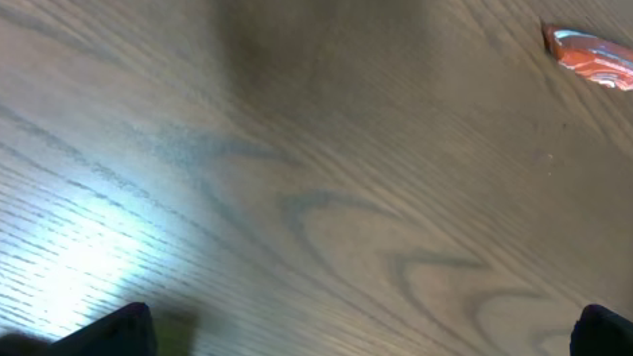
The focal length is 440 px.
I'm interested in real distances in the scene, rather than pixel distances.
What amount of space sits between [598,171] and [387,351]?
11.65 inches

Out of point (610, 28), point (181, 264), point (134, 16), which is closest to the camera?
point (134, 16)

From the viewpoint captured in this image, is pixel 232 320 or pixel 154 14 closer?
pixel 154 14

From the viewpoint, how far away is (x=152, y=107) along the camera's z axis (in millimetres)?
321

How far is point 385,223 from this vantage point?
38.2 cm

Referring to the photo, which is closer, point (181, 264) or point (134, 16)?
point (134, 16)

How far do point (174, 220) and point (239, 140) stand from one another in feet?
0.247

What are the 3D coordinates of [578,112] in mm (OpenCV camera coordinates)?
(272, -68, 427)

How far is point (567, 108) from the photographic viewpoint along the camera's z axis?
0.422m

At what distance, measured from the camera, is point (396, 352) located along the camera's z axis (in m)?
0.402

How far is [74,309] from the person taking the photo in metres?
0.325

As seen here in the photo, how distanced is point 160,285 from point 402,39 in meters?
0.273

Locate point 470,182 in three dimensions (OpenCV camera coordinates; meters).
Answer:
(0.146, 0.004, 0.401)

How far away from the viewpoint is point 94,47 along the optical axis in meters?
0.307

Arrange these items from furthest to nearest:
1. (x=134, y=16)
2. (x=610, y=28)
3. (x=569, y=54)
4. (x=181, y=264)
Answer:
(x=610, y=28) → (x=569, y=54) → (x=181, y=264) → (x=134, y=16)

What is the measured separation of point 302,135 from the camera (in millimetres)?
352

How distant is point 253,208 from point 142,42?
0.466ft

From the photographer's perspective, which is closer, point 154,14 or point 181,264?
point 154,14

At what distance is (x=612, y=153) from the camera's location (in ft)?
1.465

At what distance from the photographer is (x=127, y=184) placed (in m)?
0.323

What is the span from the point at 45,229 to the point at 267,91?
17.9 centimetres

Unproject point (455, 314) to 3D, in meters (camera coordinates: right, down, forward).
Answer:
(0.136, 0.133, 0.415)

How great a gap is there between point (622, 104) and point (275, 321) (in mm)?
425
